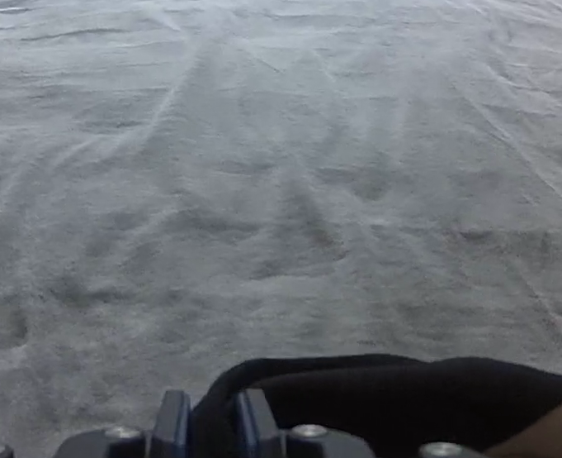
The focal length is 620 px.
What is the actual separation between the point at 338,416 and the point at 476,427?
0.040m

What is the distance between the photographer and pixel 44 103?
0.449 meters

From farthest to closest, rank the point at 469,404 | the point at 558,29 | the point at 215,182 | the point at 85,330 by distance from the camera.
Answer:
the point at 558,29 → the point at 215,182 → the point at 85,330 → the point at 469,404

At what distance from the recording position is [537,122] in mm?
476

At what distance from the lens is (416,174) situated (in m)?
0.387

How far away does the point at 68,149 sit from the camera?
1.274 feet

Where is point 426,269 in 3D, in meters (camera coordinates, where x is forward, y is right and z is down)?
(0.310, 0.074, 0.020)

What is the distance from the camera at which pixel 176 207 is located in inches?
13.31

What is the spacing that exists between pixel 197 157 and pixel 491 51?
387 mm

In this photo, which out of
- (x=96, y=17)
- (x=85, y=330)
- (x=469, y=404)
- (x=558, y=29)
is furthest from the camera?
(x=558, y=29)

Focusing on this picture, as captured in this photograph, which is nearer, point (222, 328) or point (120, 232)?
point (222, 328)

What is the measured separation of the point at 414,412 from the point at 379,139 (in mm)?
283

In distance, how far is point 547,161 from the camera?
42.1 cm

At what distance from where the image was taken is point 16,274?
0.287m

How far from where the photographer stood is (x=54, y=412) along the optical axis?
0.730ft

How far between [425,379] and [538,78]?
48.8cm

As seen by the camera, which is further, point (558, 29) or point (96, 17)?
point (558, 29)

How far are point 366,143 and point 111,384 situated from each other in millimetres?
250

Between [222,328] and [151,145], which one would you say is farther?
[151,145]

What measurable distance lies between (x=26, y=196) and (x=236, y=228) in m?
0.128

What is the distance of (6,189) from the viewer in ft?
1.142

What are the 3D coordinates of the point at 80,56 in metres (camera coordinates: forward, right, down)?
(0.534, -0.181, -0.161)

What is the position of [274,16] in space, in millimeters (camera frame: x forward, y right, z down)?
(652, -4, -232)
